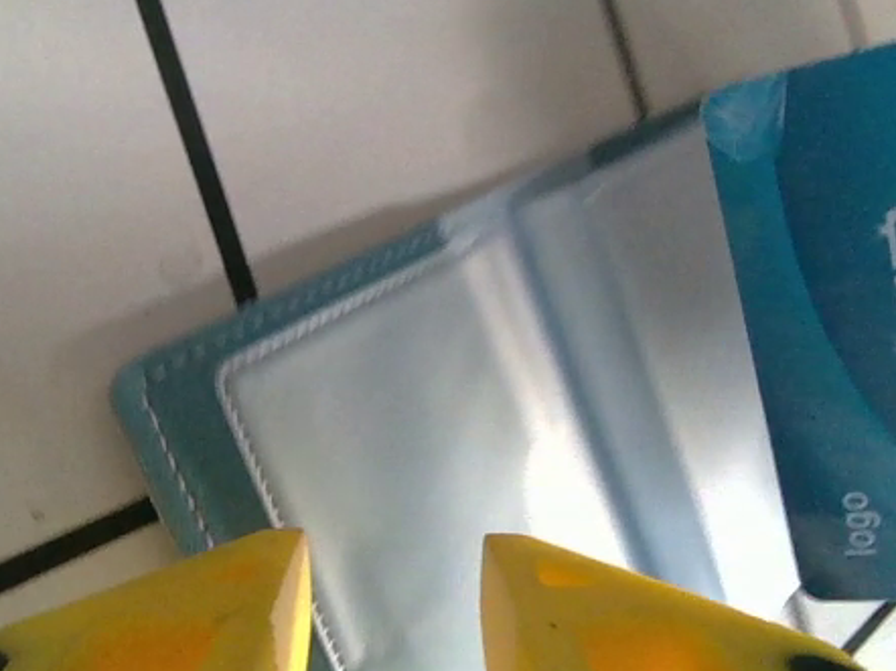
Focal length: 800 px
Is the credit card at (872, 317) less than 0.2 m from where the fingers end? Yes.
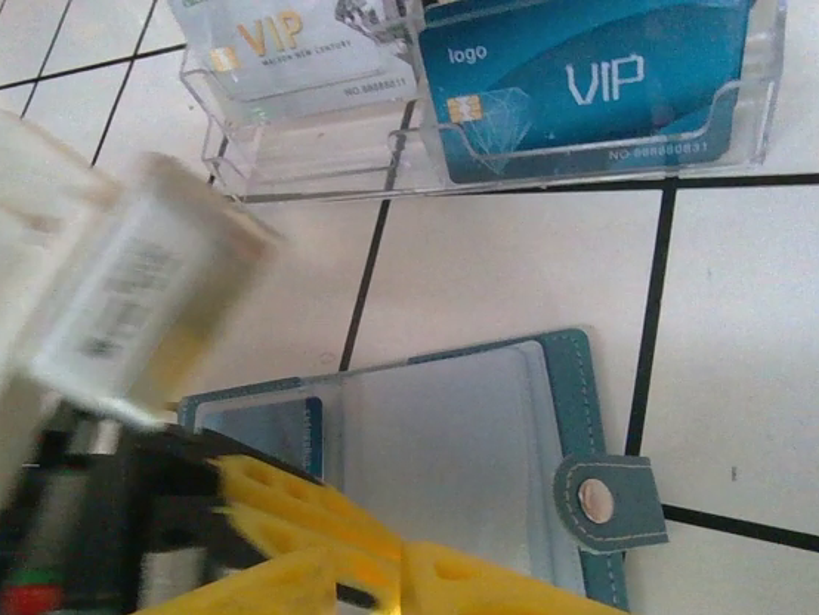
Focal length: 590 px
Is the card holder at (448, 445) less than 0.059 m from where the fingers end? No.
